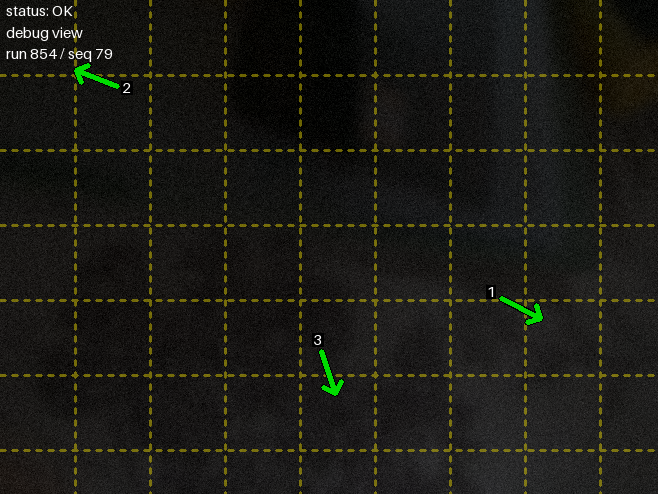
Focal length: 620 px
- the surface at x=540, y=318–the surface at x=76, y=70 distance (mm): 104
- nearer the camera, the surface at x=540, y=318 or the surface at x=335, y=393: surface at x=335, y=393
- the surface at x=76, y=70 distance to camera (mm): 83
